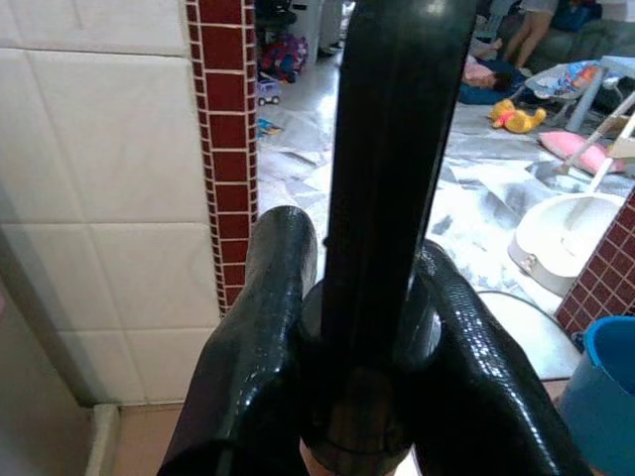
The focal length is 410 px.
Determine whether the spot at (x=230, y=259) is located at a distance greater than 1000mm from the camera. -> no
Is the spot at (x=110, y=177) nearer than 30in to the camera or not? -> yes
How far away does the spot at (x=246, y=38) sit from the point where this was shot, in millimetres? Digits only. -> 438
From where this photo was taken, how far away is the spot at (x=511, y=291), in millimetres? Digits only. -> 1232
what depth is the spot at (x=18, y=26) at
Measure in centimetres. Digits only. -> 41.5
